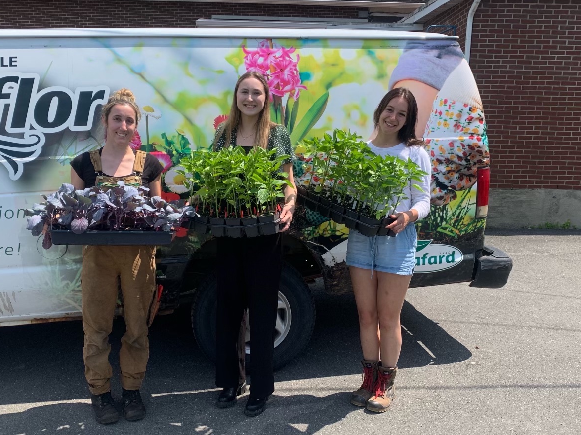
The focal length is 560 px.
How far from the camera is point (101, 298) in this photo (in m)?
3.06

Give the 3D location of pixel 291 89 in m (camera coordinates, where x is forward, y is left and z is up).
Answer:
(3.60, 0.00, 0.82)

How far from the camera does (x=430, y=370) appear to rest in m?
3.93

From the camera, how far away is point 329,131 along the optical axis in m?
3.66

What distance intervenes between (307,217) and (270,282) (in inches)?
26.3

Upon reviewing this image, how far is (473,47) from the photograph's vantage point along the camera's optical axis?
8.34 meters

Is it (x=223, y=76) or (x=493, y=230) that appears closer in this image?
(x=223, y=76)

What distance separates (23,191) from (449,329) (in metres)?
3.41

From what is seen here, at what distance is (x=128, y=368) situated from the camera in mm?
3197

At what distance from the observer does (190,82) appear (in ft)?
11.4

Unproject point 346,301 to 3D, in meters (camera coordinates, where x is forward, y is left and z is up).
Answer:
(5.46, -0.54, -0.82)

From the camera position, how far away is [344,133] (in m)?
3.22

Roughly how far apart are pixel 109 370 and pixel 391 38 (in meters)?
2.73

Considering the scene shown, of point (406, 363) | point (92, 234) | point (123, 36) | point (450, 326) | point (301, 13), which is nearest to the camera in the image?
point (92, 234)

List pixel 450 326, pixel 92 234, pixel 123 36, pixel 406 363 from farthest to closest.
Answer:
pixel 450 326
pixel 406 363
pixel 123 36
pixel 92 234

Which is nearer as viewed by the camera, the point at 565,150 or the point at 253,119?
the point at 253,119

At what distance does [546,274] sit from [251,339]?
4.30 m

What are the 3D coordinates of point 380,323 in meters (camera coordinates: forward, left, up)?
(3.42, -0.54, -0.64)

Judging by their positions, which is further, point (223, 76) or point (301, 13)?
point (301, 13)

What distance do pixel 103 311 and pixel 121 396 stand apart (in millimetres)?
667

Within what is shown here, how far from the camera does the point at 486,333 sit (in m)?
4.62

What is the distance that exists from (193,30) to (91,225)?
1432 mm

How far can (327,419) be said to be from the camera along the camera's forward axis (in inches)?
128
